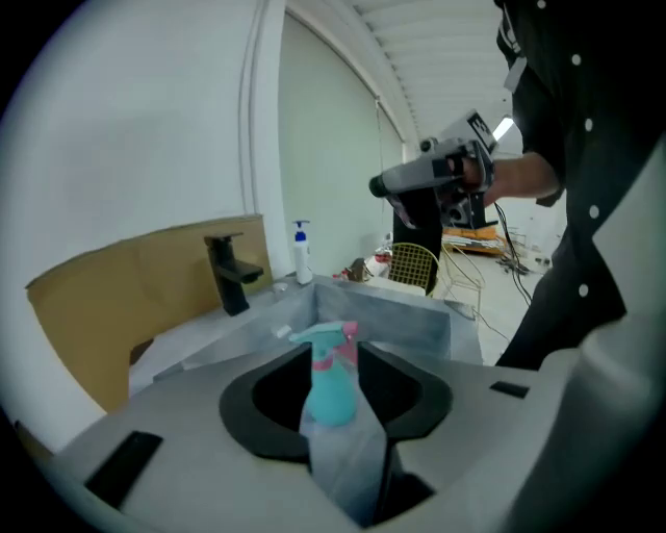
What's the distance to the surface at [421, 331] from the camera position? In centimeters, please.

It's roughly 32.4 centimeters from the lens.

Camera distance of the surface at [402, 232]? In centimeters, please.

Estimated at 125.6 centimeters.

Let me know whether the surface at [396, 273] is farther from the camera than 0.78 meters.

yep

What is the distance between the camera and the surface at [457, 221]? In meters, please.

Maybe 0.176 meters.

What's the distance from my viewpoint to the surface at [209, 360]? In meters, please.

About 0.224 meters from the camera.

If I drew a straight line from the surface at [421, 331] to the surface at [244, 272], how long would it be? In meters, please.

Approximately 0.391 meters.

